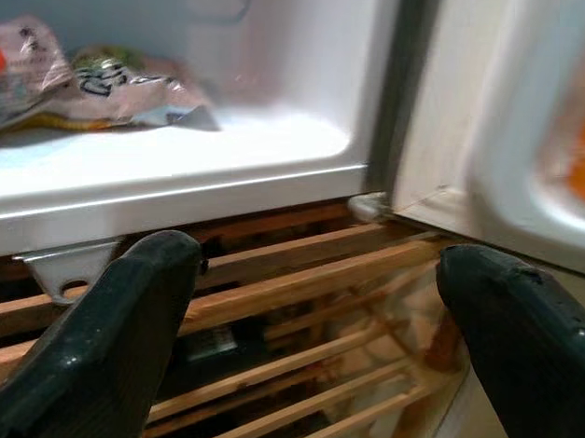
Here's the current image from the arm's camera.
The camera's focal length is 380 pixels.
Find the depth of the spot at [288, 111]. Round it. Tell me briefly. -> Its depth is about 31 cm.
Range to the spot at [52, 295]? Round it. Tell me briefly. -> Approximately 19 cm.
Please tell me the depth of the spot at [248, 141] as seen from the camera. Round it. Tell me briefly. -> It's roughly 28 cm from the lens.
